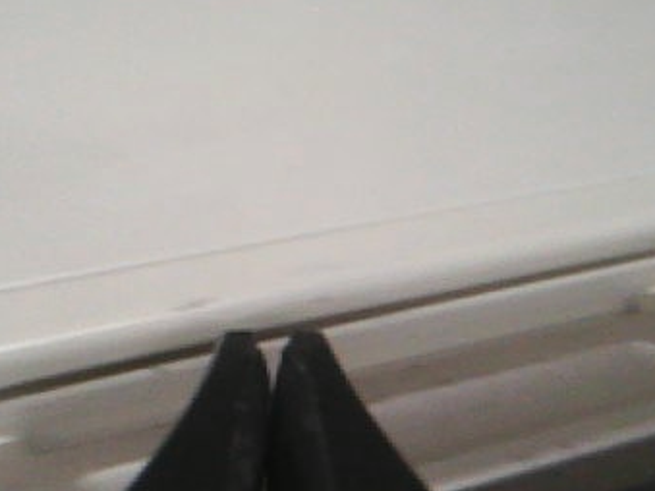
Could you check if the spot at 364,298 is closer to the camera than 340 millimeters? yep
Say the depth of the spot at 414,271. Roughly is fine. 151 millimeters
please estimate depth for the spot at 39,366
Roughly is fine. 129 millimeters
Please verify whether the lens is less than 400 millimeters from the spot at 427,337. yep
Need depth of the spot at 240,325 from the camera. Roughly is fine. 138 millimeters
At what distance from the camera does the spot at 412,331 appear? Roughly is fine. 154 millimeters
